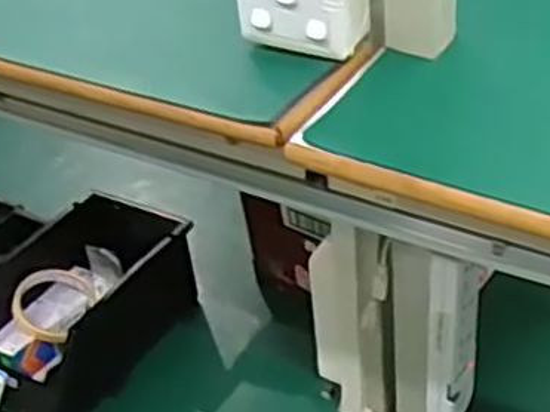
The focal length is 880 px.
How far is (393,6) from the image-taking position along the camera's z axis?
0.621m

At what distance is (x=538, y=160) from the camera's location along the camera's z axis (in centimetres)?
58.2

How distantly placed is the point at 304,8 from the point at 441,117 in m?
0.123

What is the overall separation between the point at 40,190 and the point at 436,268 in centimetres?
88.0

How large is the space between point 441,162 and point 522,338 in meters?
0.513

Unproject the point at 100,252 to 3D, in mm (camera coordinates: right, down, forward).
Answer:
(-208, 56, 1122)

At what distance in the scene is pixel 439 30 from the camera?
0.626 meters

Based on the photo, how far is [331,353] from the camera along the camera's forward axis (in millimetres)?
919

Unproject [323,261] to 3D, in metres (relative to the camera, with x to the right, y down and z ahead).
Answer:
(0.048, 0.053, 0.850)

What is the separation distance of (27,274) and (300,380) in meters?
0.334

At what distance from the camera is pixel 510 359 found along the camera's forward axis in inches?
39.06

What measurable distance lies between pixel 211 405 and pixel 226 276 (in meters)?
0.232

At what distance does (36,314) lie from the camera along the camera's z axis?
1079mm

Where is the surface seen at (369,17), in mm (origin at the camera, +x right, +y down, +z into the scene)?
(69, -138, 638)

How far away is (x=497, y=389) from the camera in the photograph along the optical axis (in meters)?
0.956

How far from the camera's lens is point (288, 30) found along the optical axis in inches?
25.00

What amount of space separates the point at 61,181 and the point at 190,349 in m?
0.505

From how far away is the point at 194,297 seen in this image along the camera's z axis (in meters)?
1.128
